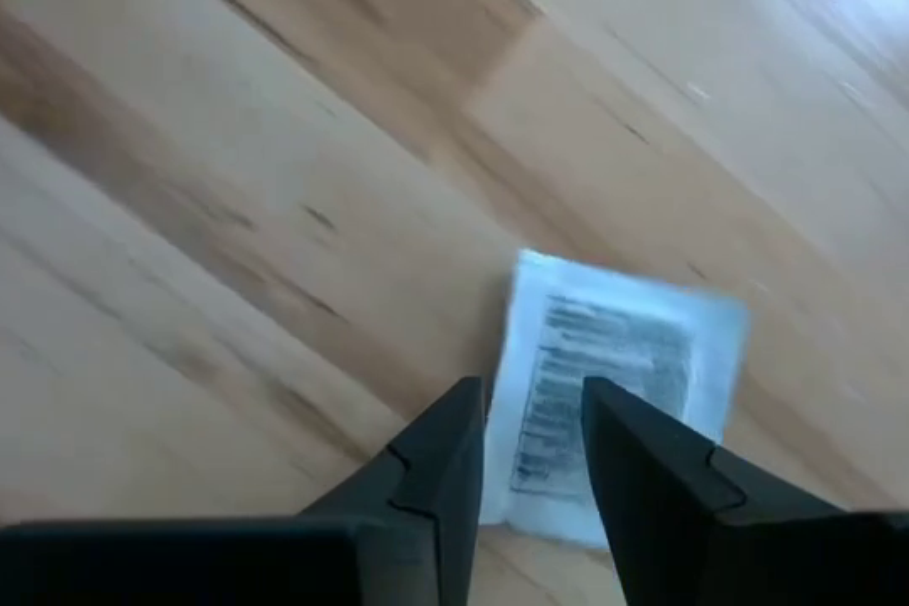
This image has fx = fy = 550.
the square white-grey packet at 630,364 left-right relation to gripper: right
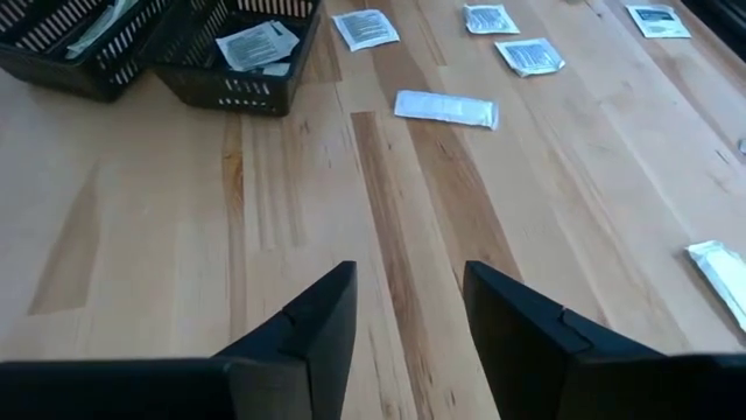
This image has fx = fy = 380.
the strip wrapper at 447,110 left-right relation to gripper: right
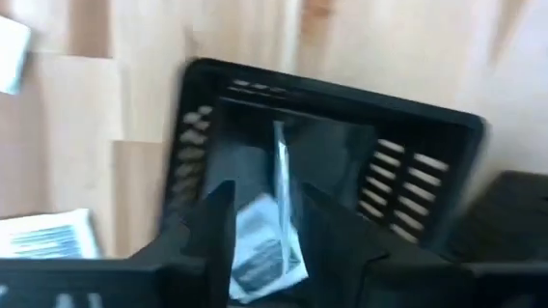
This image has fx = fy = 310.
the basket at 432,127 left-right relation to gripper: right
